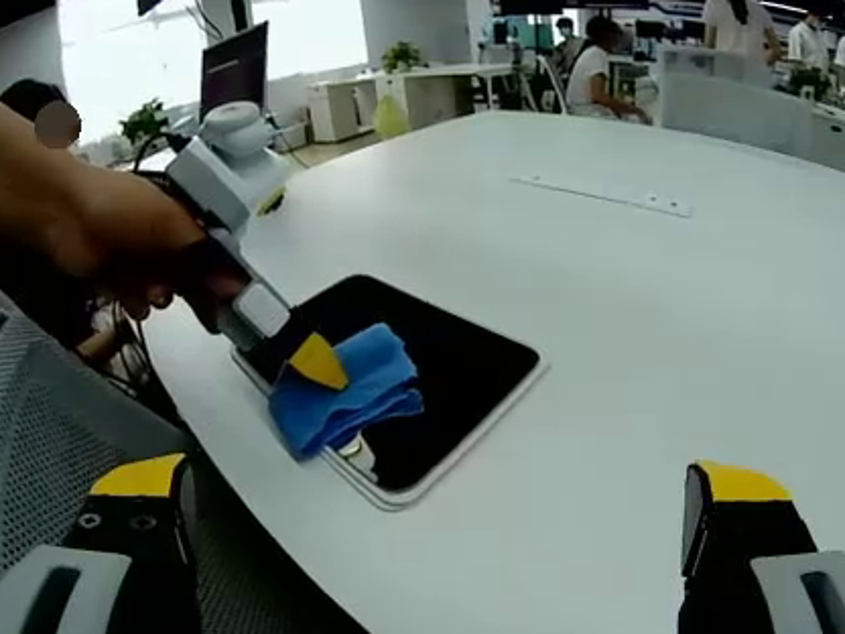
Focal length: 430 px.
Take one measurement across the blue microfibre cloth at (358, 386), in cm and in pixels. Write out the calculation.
True span ≈ 10.1 cm
Endpoints: (278, 425), (411, 362)
Span in the image = √((411 − 278)² + (425 − 362)²) = 147 px
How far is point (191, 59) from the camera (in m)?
3.584
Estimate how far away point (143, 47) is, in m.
3.194
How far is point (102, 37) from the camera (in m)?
2.850
